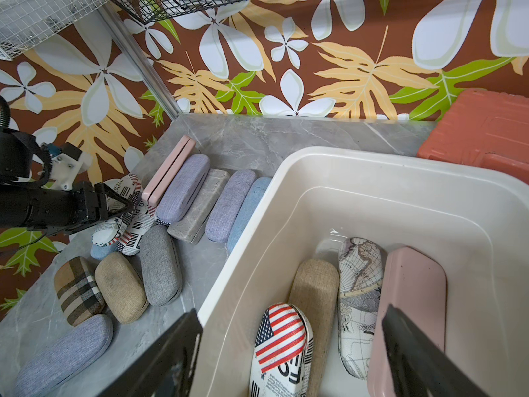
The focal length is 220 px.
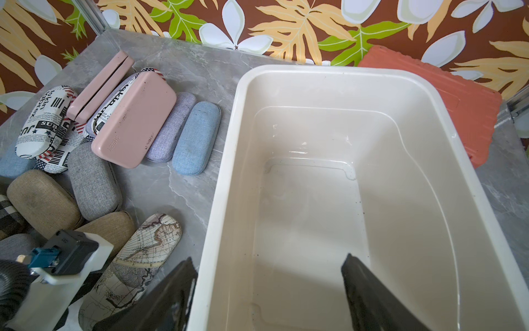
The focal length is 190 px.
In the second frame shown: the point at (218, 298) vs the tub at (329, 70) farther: the tub at (329, 70)
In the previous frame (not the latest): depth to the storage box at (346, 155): 9.2 inches
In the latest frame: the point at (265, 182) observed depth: 13.6 inches
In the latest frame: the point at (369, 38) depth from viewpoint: 17.2 inches
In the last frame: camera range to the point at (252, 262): 11.2 inches
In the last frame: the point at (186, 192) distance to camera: 13.8 inches
